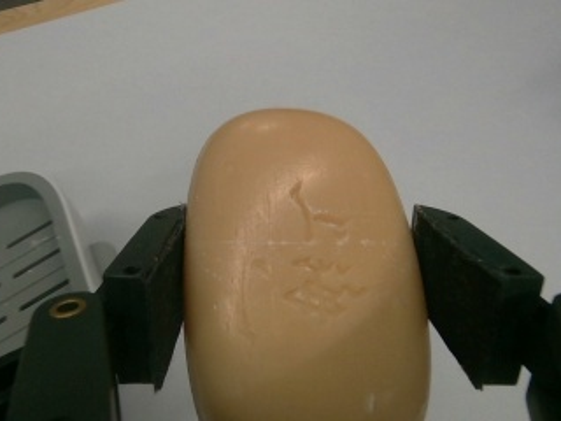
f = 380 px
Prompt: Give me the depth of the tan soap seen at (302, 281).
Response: About 8.0 centimeters.

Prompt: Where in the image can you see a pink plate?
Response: No pink plate in view, so I can't say.

